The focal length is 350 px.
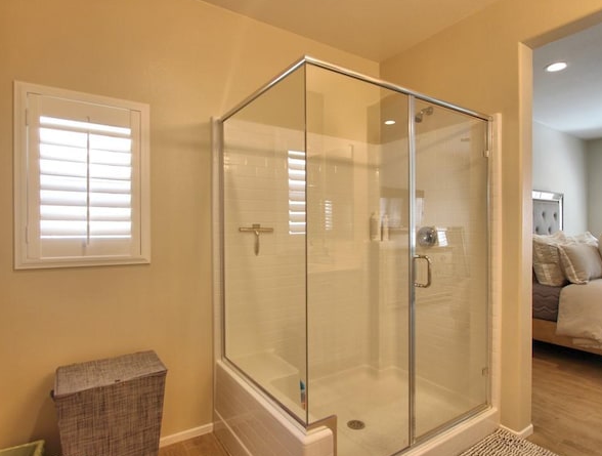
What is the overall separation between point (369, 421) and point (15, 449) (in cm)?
173

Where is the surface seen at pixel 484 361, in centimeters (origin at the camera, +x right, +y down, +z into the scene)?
(113, 82, 218)

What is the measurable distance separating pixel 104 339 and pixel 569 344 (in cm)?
363

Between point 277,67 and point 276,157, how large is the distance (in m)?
0.73

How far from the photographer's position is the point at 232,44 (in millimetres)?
2267

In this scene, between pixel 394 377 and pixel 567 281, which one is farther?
pixel 567 281

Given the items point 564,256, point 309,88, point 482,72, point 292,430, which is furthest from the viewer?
point 564,256

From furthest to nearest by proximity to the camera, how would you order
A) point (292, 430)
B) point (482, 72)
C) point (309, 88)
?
point (482, 72)
point (309, 88)
point (292, 430)

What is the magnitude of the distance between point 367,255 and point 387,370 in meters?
0.81

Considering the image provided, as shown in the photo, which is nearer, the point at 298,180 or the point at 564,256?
the point at 298,180

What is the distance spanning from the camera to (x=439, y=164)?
2.32m

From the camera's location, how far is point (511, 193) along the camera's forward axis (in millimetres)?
2048

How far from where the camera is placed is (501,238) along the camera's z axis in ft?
6.91

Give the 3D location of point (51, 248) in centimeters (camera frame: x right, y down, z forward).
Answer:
(-121, 10, 174)

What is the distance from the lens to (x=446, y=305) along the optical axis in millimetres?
2322

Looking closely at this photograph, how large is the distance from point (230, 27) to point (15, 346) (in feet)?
6.95

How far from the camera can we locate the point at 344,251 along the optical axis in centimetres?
250

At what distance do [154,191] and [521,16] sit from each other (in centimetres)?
231

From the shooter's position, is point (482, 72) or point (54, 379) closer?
point (54, 379)

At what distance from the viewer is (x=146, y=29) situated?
1.98 meters

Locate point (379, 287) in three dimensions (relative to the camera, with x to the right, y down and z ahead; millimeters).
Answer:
(590, 446, 2668)

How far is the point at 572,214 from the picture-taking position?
492 centimetres

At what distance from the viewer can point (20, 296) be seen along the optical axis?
1694 mm
